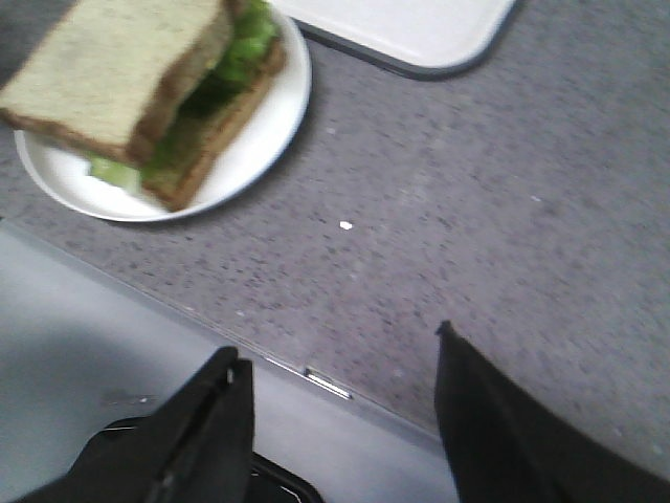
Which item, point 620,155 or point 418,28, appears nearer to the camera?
point 620,155

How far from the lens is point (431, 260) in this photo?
29.6 centimetres

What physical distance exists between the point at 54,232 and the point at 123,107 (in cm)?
10.5

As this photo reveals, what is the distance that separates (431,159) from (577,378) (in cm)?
14.6

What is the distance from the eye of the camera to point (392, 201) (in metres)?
0.310

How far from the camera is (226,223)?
1.021 feet

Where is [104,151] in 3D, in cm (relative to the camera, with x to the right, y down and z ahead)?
(-11.2, -4.3, 25.7)

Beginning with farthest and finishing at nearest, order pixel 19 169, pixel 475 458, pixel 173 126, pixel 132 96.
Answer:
pixel 19 169 → pixel 173 126 → pixel 132 96 → pixel 475 458

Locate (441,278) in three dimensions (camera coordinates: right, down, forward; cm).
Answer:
(6.2, 2.2, 29.2)

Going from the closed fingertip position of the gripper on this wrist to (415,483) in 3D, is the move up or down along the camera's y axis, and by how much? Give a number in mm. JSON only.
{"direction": "down", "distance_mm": 90}

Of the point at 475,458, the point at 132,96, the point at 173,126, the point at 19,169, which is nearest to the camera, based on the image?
the point at 475,458

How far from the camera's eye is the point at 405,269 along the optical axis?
0.969 feet

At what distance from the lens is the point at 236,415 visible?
3.95 inches

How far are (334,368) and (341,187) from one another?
0.108 meters

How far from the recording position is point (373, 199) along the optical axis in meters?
0.312

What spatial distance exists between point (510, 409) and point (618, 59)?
1.087 ft

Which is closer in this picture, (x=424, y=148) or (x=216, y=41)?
(x=216, y=41)

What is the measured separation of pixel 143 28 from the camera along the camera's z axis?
11.07 inches

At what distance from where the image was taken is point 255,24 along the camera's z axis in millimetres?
309

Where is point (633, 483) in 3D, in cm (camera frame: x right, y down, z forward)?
(3.6, 2.9, 6.2)

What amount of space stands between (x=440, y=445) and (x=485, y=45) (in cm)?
24.6

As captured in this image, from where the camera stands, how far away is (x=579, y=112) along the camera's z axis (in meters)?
0.324

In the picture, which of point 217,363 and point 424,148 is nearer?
point 217,363

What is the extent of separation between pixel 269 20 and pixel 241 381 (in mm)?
268

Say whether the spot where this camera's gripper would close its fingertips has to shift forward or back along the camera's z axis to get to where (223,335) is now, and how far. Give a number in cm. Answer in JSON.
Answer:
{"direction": "forward", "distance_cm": 17.3}

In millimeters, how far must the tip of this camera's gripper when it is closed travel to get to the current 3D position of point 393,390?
167

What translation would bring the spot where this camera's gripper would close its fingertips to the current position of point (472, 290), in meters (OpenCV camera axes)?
(0.076, -0.003, 0.172)
